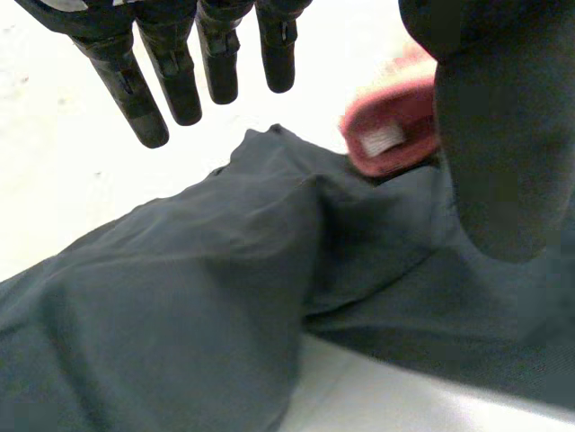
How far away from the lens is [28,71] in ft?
1.71

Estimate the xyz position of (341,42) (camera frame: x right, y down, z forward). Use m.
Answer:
(0.092, -0.305, 0.607)

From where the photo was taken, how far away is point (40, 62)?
0.53 m

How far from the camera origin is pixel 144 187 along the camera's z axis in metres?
0.64

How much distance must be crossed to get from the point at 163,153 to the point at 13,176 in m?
0.23

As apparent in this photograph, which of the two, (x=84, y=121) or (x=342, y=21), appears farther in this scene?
(x=342, y=21)

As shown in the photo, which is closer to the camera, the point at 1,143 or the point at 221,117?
the point at 1,143

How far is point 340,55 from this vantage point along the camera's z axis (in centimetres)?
56.7

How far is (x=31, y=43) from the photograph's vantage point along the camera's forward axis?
516 millimetres

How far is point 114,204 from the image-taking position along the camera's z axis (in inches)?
24.44

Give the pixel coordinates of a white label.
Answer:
(385, 139)

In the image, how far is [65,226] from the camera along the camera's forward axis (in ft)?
1.92

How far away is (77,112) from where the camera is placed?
56.4cm

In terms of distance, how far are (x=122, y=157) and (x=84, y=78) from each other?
13.5 cm

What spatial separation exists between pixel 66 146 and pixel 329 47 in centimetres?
47.9

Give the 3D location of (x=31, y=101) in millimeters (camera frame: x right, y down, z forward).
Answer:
(-388, -178, 529)

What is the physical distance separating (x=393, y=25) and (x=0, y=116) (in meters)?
0.59
